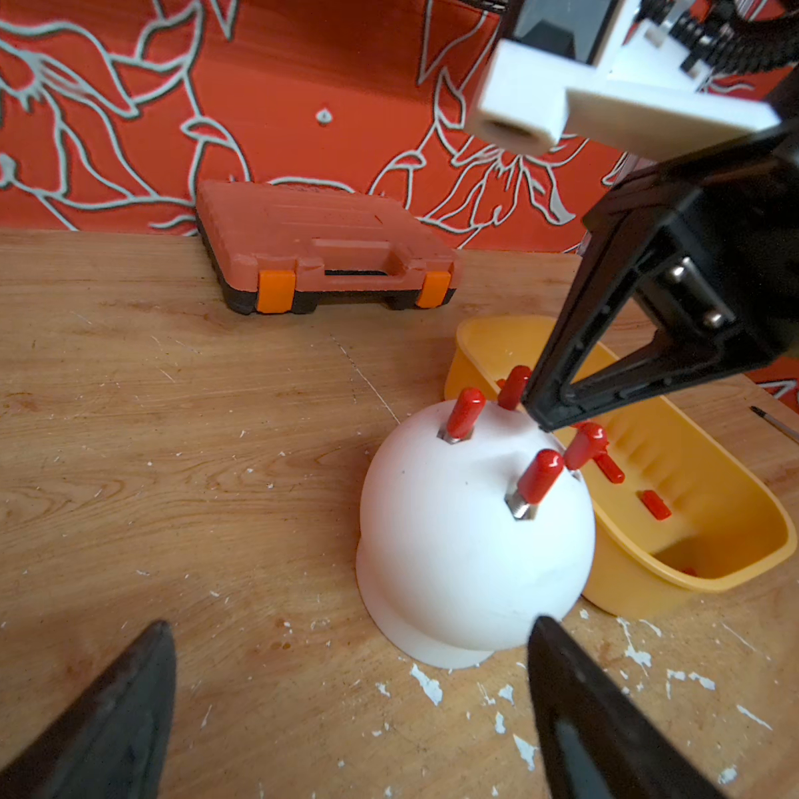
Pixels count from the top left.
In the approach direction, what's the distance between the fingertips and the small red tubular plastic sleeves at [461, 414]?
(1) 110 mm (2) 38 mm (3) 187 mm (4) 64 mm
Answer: 1
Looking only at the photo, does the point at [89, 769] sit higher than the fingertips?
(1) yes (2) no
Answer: 2
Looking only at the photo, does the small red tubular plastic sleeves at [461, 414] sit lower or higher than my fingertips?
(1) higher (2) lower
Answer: 1
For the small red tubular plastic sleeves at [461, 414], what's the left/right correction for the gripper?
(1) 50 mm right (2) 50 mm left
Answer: 1
